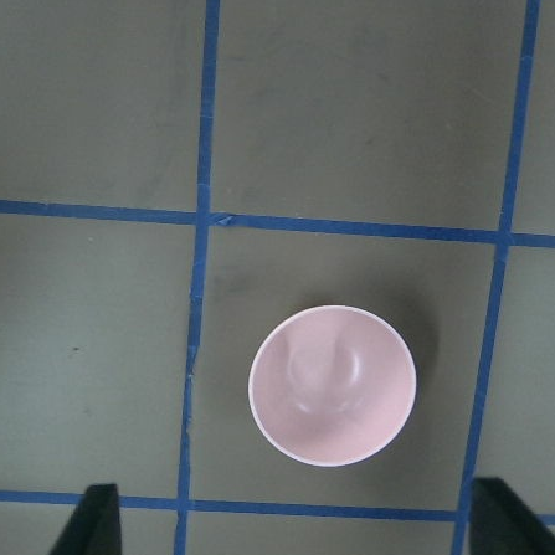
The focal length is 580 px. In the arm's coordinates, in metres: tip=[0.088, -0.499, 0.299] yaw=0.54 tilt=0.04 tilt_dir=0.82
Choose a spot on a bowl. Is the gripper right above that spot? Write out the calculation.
Bowl: at (333, 385)
Where the gripper would land: (251, 325)
Gap right in the image ~ 0.064 m
Gap up in the image ~ -0.050 m
Image right, in the arm's axes = (cos(yaw), sin(yaw)) = (cos(0.54), sin(0.54)) = (0.858, 0.514)
Image up, in the arm's axes = (-sin(yaw), cos(yaw)) = (-0.514, 0.858)
Move = gap right * image right + gap up * image up = 0.064 * (0.858, 0.514) + (-0.050) * (-0.514, 0.858) = (0.081, -0.010) m
Goal = tip + move = (0.088, -0.499) + (0.081, -0.010) = (0.169, -0.509) m
Distance to move = sqrt(0.081**2 + (-0.010)**2) = 0.082 m
Lined up (within 0.02 m)? 0.082 >= 0.02, so no
